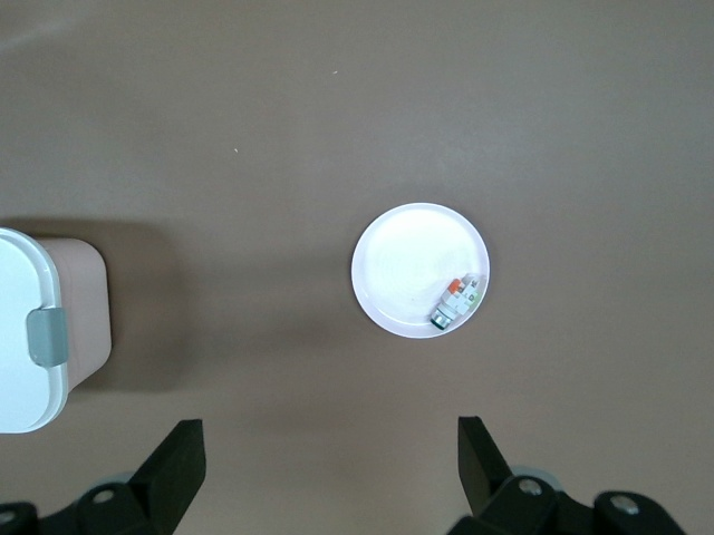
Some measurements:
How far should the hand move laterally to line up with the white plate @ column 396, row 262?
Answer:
Right: 0.066 meters
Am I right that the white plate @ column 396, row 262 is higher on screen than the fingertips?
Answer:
Yes
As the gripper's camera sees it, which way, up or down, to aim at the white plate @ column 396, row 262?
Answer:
Up
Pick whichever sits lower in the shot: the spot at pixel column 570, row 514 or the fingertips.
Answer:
The spot at pixel column 570, row 514
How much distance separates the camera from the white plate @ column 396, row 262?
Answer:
0.595 meters
